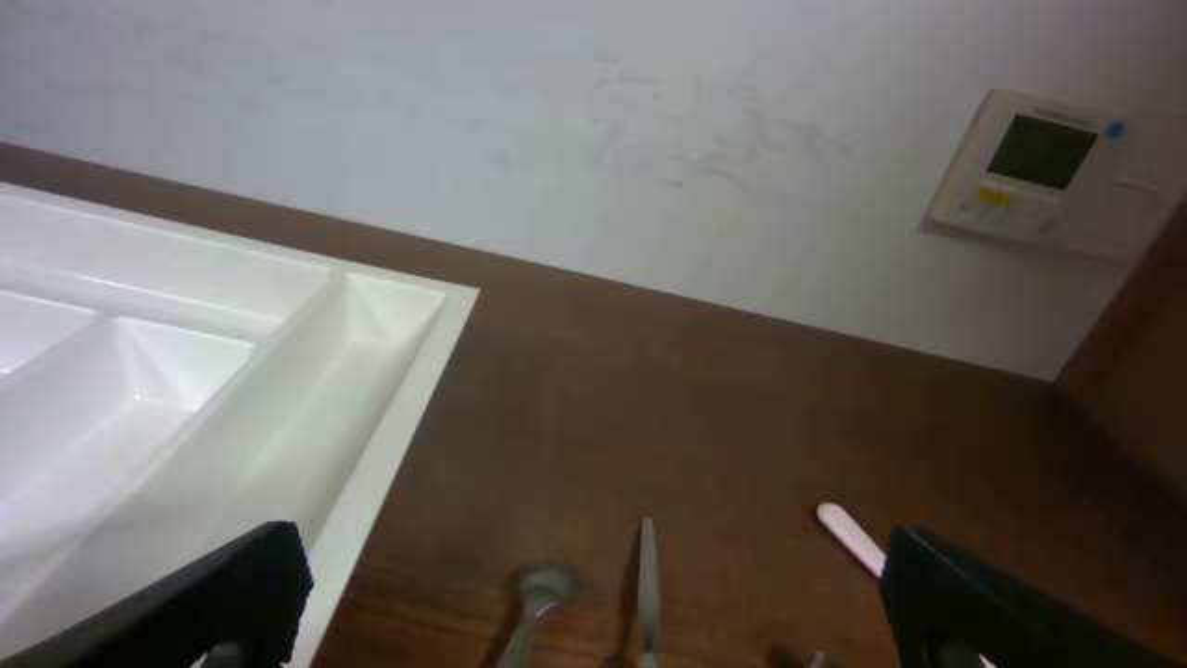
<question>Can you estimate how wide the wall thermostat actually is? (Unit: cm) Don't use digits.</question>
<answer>thirteen centimetres</answer>
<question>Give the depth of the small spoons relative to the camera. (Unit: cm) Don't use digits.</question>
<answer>twenty-eight centimetres</answer>
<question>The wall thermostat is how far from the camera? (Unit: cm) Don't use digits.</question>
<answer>fifty-six centimetres</answer>
